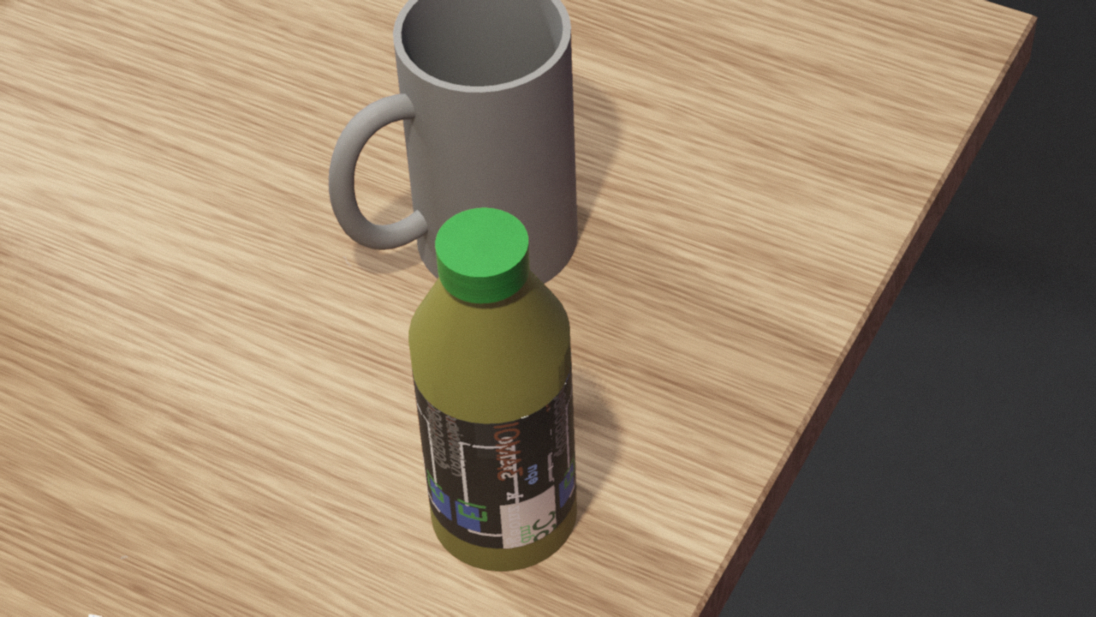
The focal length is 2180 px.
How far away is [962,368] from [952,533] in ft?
0.601

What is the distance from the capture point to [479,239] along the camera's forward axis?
2.302ft

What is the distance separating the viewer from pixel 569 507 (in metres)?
0.793

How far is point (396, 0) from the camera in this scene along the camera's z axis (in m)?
1.002

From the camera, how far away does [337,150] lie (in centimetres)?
81.8

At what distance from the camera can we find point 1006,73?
0.962 m

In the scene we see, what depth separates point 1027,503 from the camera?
6.166ft

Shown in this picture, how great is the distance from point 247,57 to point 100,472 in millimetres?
232

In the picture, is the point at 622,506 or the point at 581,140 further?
the point at 581,140

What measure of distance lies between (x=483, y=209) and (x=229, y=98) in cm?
28.6

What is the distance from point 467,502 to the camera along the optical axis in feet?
2.515

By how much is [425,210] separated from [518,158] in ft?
0.183

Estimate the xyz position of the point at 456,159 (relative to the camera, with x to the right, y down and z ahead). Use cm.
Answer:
(-3.5, -5.6, 82.5)

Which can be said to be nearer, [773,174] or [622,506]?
[622,506]

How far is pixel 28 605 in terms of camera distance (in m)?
0.794

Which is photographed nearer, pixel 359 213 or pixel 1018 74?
pixel 359 213

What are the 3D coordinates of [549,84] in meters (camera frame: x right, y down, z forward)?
(0.000, -0.083, 0.808)
